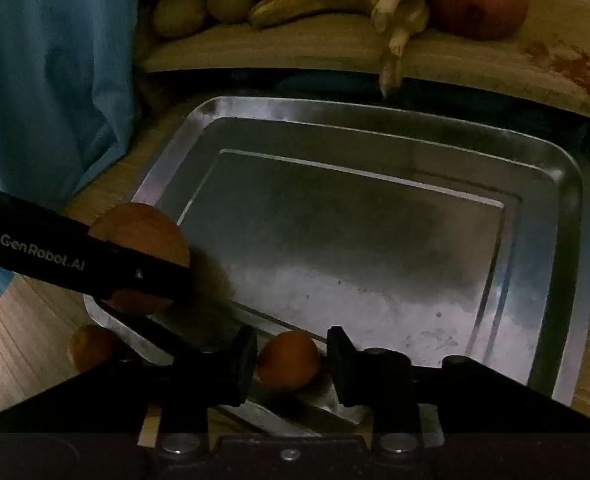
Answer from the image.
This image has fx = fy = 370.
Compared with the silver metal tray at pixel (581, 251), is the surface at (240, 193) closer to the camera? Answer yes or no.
no
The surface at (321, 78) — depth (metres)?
Around 0.234 m.
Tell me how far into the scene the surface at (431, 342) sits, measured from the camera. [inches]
Roughly 6.3 in.
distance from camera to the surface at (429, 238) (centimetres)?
That's 18.6 cm.
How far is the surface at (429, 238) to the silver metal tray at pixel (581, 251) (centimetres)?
About 8.3 cm.
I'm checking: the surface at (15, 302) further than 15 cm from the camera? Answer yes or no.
yes
